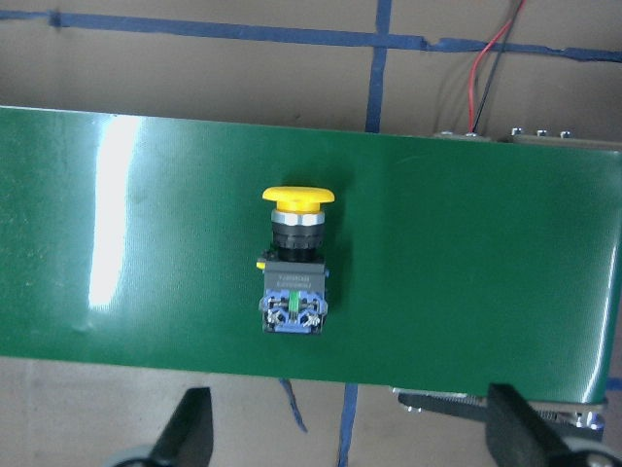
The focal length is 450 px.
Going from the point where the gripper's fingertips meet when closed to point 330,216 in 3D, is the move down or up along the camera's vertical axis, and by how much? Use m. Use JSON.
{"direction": "up", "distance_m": 0.068}

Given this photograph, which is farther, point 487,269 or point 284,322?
point 487,269

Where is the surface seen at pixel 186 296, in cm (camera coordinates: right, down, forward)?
(-7.7, 3.8, 27.4)

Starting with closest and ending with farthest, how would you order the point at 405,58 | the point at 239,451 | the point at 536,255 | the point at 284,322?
the point at 284,322, the point at 536,255, the point at 405,58, the point at 239,451

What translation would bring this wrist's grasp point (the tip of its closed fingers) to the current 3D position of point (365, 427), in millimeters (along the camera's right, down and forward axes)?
(30, 94, 193)

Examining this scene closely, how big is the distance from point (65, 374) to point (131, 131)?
211 millimetres

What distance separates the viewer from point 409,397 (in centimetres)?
30.7

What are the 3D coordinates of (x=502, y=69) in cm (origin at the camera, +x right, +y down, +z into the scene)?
(13.6, -11.7, 32.3)

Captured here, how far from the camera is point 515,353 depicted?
0.274 m

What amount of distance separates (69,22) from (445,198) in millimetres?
293

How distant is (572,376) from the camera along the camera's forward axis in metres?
0.274

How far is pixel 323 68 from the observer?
32.5 centimetres

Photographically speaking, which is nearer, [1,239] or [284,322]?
[284,322]

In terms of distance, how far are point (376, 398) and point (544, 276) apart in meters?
0.158

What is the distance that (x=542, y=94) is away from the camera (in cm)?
32.4

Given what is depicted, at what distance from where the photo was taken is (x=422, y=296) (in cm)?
27.2

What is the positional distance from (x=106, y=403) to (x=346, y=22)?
0.341 meters

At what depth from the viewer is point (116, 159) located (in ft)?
0.871

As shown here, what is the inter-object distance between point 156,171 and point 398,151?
0.466 feet

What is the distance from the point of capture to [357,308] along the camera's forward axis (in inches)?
10.74

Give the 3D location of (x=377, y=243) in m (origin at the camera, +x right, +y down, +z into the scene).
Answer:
(0.038, 0.006, 0.269)

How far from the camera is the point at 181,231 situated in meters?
0.270

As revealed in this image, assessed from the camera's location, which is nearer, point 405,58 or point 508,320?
point 508,320

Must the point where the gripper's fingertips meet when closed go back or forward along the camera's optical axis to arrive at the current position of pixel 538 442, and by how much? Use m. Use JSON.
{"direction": "back", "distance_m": 0.049}

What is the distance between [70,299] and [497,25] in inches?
13.32

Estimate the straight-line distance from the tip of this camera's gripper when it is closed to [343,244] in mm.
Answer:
121

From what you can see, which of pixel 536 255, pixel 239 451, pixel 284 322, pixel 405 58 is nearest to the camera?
pixel 284 322
